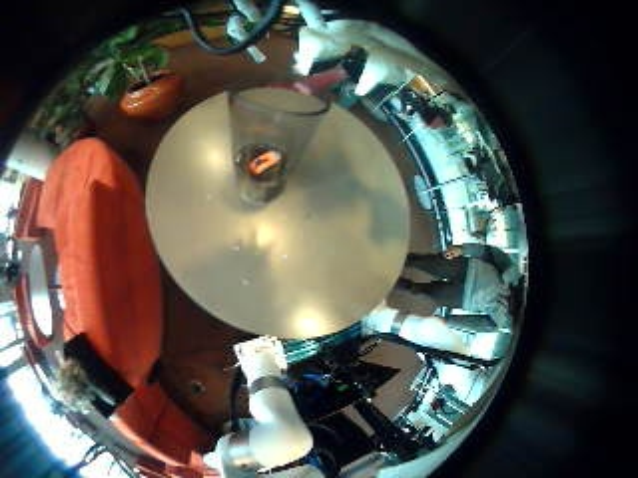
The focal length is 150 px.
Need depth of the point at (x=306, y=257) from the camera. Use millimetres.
361 millimetres
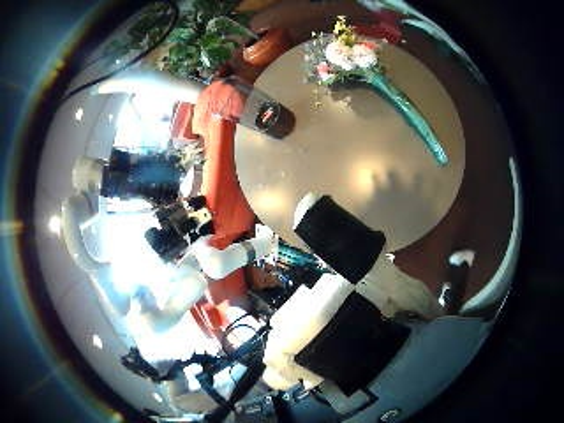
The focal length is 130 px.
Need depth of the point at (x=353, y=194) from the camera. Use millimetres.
330 millimetres
